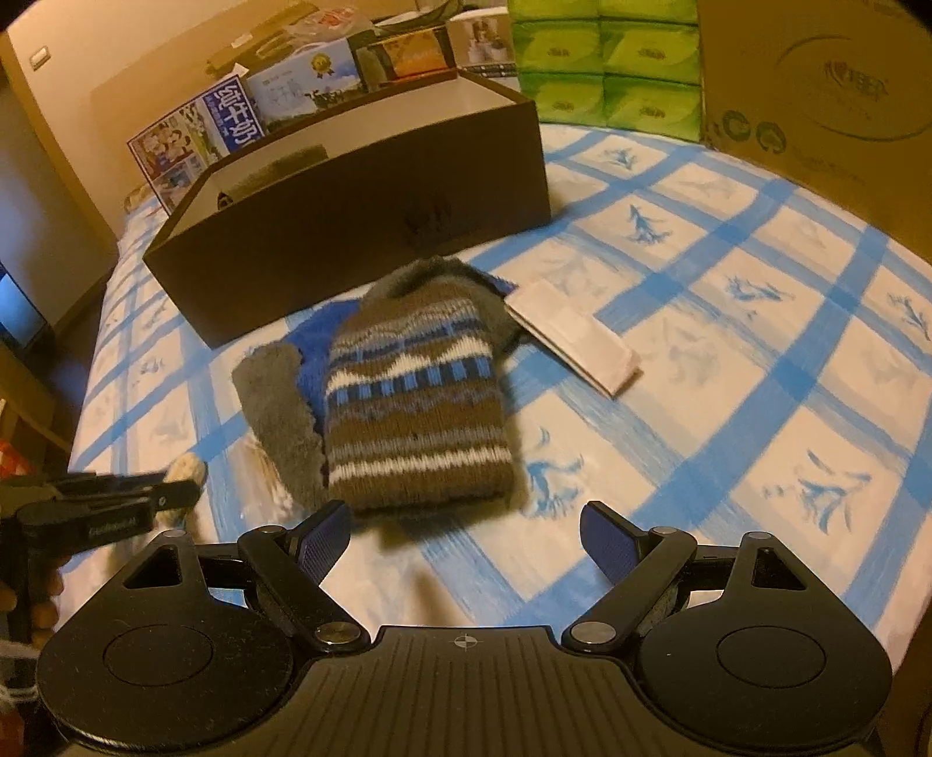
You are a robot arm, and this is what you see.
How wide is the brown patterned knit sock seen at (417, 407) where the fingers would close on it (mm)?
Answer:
About 87mm, judging by the image.
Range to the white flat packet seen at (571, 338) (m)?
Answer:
Depth: 0.25m.
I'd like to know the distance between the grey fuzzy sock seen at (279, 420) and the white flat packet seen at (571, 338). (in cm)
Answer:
The distance is about 17cm.
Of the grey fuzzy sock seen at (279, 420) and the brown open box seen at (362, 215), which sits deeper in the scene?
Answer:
The brown open box is the farther one.
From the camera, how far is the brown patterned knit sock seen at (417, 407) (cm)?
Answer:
The depth is 21cm.
